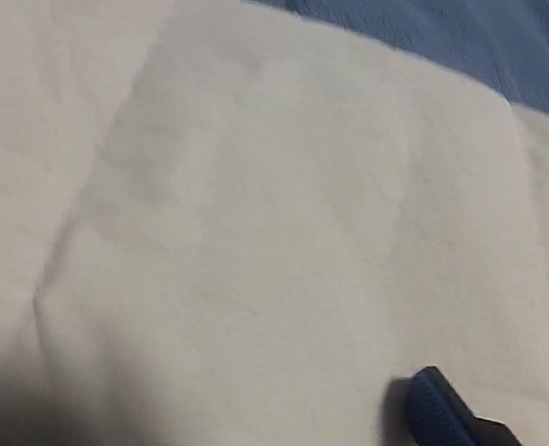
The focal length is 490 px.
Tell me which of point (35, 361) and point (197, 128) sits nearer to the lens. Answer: Point (35, 361) is the nearer one.
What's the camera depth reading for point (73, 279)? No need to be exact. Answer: I'd say 0.11 meters.
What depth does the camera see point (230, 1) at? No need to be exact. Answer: About 0.19 meters.
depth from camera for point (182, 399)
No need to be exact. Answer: Estimated at 0.10 meters.
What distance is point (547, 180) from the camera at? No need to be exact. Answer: Somewhere near 0.18 meters.
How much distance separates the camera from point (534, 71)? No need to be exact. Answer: Roughly 0.28 meters from the viewpoint.
